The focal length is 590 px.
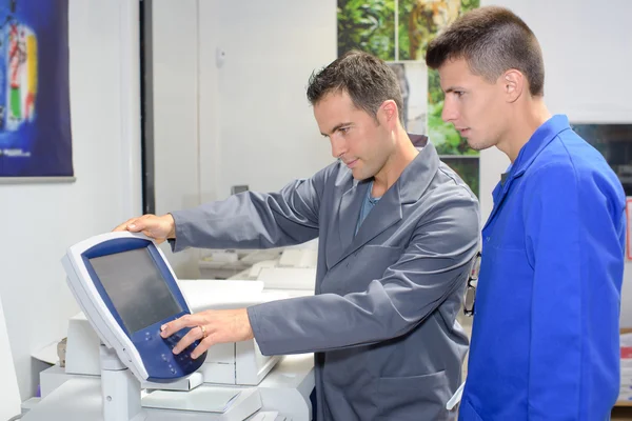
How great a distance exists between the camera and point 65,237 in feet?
6.75

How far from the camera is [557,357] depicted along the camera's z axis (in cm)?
85

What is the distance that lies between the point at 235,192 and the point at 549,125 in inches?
96.6

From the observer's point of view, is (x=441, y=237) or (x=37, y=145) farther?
(x=37, y=145)

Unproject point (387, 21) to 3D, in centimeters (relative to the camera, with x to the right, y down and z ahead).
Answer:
(42, -111, 348)

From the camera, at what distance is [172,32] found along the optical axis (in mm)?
3084

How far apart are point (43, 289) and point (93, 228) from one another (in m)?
0.38

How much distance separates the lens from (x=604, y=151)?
337 cm

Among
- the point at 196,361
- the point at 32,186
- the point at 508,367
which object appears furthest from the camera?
the point at 32,186

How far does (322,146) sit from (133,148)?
54.8 inches

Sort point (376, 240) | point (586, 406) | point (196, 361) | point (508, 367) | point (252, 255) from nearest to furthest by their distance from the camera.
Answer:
point (586, 406) → point (508, 367) → point (196, 361) → point (376, 240) → point (252, 255)

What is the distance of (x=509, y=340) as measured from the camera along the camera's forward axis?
98 cm

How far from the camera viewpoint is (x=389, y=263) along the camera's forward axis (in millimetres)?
1353

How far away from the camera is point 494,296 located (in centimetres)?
100

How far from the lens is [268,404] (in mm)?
1343

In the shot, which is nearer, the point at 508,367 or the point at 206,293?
the point at 508,367

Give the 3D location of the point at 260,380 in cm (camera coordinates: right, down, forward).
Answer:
(-13, 39, 137)

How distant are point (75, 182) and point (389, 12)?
84.6 inches

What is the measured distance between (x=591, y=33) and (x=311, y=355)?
2.75 metres

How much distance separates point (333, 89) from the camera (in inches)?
54.7

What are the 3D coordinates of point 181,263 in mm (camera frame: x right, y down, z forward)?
(-724, 287, 3189)

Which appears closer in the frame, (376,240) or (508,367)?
(508,367)

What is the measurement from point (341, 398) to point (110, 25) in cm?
175
